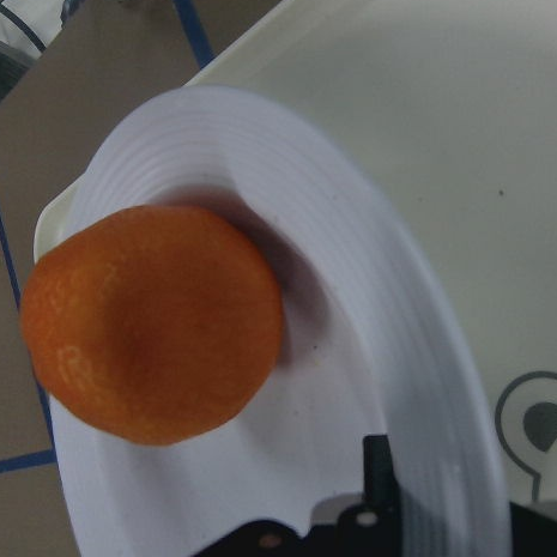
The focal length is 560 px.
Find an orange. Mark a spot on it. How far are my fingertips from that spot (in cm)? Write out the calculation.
Where the fingertips would meet: at (396, 470), depth ≈ 16.0 cm
Orange: at (152, 312), depth ≈ 17.6 cm
Ahead = object depth - fingertip depth = 17.6 - 16.0 = 1.6 cm
Right of the fingertips ≈ -7.6 cm
Down from the fingertips ≈ -4.4 cm
Straight-line distance = sqrt(ahead^2 + right^2 + down^2) = sqrt(1.6^2 + (-7.6)^2 + (-4.4)^2) = 8.9 cm
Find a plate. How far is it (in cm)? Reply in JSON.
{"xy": [375, 359], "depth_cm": 14.9}
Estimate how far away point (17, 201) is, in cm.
38.0
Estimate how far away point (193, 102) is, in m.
0.165
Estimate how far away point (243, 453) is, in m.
0.217
